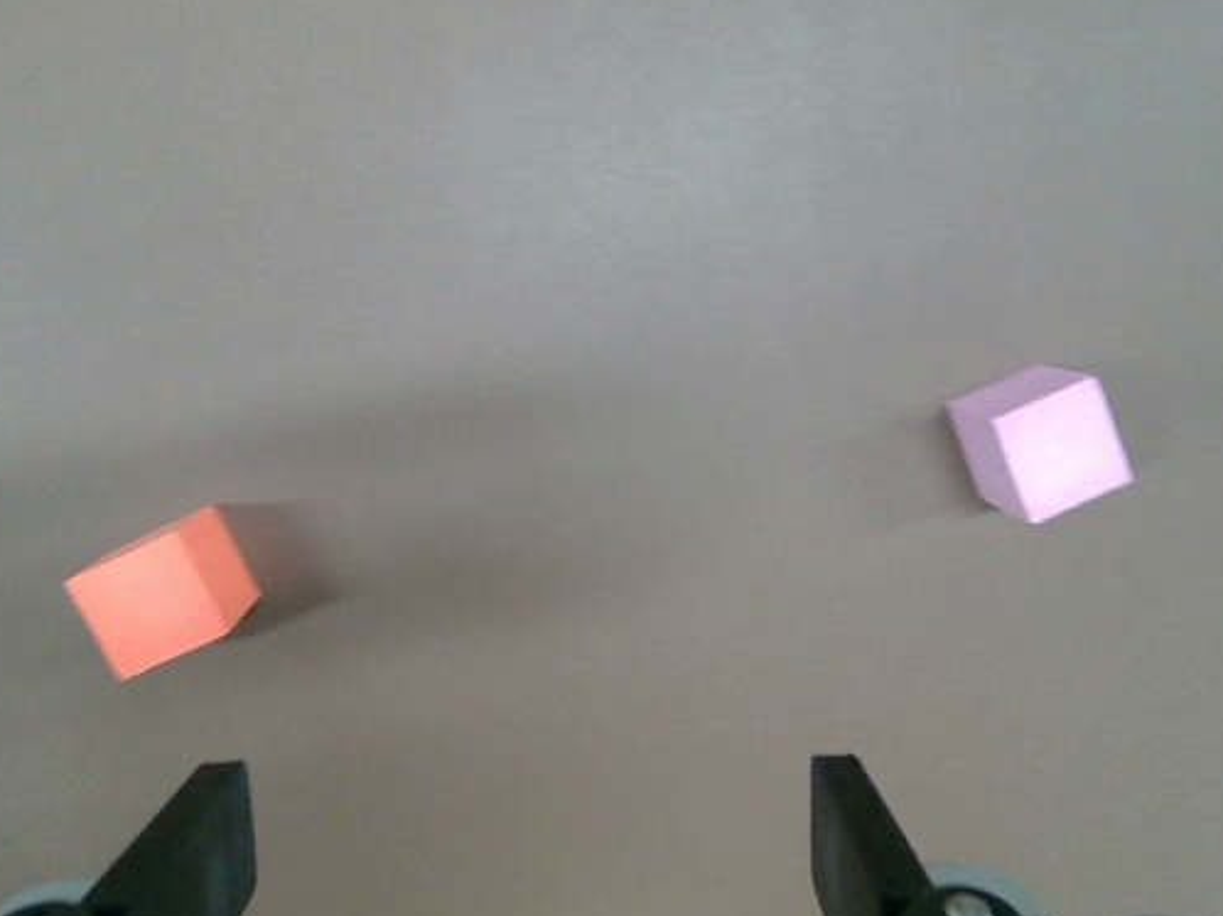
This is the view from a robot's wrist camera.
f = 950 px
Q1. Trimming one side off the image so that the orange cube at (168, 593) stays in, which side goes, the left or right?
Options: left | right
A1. right

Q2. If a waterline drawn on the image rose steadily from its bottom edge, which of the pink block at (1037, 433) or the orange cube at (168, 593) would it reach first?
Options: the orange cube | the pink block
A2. the orange cube

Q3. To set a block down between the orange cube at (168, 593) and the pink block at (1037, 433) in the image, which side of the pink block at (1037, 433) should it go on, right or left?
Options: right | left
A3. left

